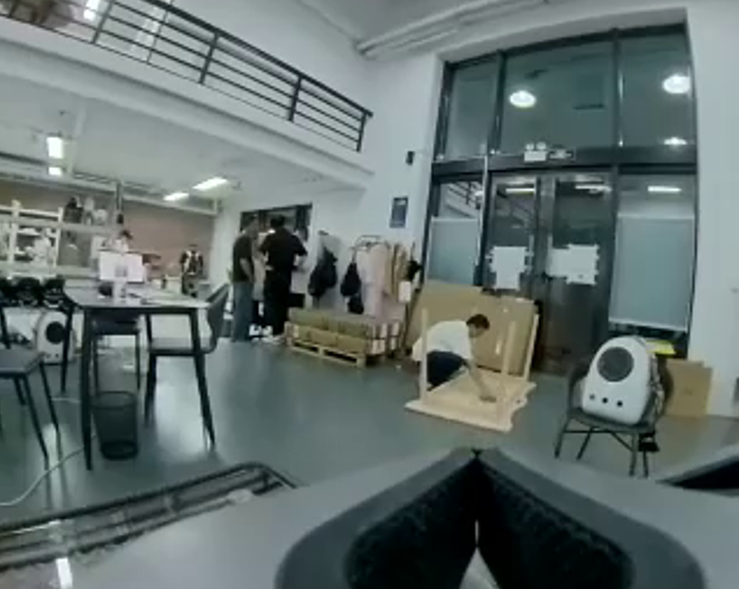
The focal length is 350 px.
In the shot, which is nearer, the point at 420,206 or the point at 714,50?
the point at 714,50

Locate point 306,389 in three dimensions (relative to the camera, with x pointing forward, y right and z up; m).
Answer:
(2.875, -0.520, -0.766)

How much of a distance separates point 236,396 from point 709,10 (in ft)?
19.88

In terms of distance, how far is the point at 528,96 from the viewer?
397.7 cm

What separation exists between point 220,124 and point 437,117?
116.65 inches

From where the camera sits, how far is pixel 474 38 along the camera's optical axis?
13.402ft

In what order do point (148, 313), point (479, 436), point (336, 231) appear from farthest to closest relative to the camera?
1. point (336, 231)
2. point (479, 436)
3. point (148, 313)

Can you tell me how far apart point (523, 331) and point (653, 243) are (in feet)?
5.71

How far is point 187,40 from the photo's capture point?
351.3cm

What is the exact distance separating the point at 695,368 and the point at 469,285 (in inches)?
112.35

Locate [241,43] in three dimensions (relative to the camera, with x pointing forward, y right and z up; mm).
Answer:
(3780, -1695, 2969)

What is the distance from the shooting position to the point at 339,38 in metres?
4.93

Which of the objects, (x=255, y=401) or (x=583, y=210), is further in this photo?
(x=583, y=210)

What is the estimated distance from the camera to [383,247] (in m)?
4.71

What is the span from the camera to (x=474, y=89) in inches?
179.65

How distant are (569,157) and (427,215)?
6.954 feet

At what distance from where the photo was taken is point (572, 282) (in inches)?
138.66

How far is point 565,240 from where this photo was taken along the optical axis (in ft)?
11.77

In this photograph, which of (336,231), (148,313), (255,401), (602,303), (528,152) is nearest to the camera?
(148,313)

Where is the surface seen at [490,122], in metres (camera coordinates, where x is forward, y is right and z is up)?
(4.352, 1.584, 2.415)

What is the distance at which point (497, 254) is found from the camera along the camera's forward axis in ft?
13.81

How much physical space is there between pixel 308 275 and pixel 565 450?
4.31 m
